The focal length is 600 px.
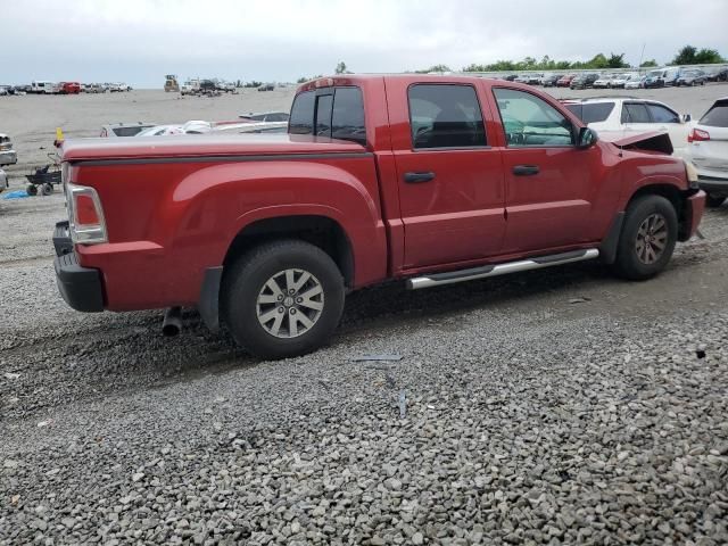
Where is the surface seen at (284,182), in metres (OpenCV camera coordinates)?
(-0.52, -0.59, 3.92)

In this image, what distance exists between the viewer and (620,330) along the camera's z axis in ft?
14.9

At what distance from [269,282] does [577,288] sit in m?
3.24

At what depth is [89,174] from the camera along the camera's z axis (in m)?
3.45

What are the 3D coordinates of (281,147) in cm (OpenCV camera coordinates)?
(-55, -84, 399)

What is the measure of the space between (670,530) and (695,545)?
10cm

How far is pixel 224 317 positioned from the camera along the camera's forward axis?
4121mm

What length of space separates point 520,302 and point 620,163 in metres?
1.56

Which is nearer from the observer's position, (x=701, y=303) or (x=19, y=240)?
(x=701, y=303)

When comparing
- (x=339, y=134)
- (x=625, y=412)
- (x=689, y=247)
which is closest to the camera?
(x=625, y=412)

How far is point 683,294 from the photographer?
18.1 ft

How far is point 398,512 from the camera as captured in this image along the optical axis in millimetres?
2561

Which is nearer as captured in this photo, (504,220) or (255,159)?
(255,159)

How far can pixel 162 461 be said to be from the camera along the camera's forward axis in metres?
2.98

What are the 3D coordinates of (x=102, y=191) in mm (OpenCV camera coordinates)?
(-1519, -473, 3486)

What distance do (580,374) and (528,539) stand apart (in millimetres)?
1576

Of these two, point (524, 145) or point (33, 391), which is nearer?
point (33, 391)

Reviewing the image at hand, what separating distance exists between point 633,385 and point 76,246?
3426 millimetres

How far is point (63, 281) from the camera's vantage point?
3668 millimetres

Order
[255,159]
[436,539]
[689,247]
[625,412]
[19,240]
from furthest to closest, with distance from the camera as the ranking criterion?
[19,240] > [689,247] > [255,159] > [625,412] > [436,539]

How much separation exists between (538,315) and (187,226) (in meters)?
2.97

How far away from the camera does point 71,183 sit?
3.50m

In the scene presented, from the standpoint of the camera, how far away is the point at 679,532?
2396 millimetres
